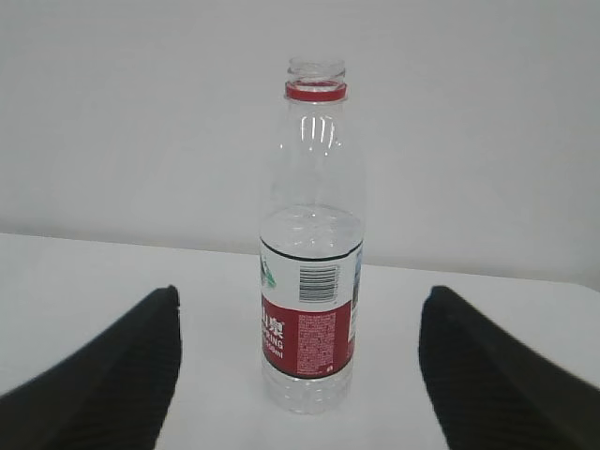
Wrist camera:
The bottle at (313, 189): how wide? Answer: 0.058 metres
